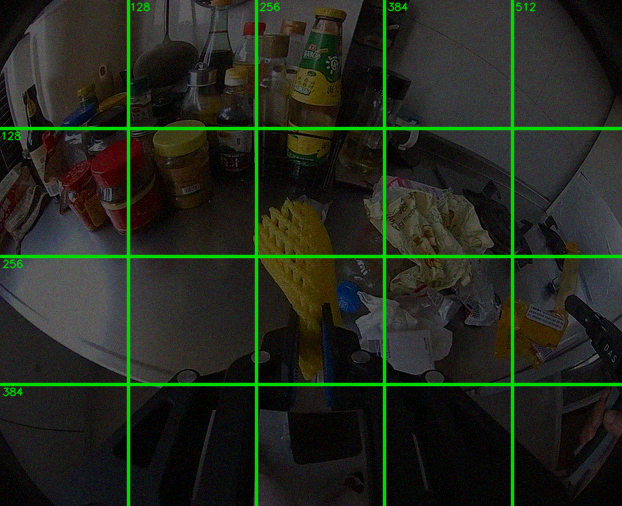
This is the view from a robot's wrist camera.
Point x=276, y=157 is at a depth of 32 cm.
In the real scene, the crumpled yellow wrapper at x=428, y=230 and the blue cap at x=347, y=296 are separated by 12 cm, point to point.
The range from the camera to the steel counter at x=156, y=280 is 24 cm.
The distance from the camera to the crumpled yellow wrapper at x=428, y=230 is 25 cm.
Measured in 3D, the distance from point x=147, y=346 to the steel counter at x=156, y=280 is 8 cm.
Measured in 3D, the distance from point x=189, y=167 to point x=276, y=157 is 13 cm.
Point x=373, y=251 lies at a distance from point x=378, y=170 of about 26 cm.
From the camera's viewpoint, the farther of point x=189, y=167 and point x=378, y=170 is point x=378, y=170.
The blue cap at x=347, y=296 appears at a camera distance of 23 cm.
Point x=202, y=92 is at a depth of 25 cm.
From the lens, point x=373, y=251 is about 25 cm away.
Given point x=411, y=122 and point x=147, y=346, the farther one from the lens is point x=411, y=122.
